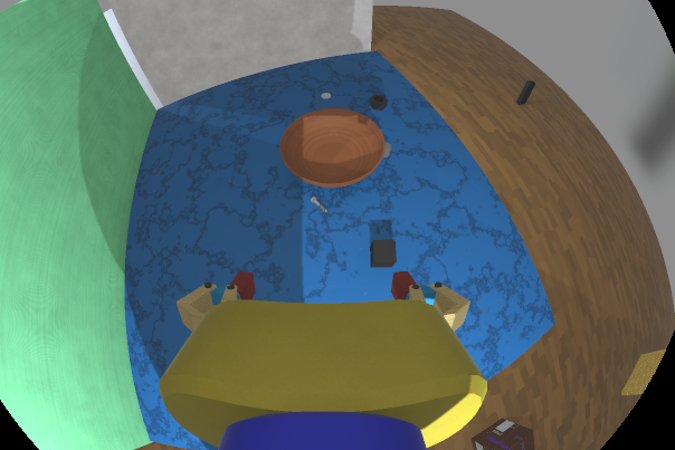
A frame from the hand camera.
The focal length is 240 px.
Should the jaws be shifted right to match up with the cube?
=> Yes
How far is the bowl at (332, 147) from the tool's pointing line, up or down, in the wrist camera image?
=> Up: 0.096 m
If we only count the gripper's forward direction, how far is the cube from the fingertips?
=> Around 0.179 m
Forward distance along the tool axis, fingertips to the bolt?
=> Around 0.272 m
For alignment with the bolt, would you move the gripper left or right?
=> Left
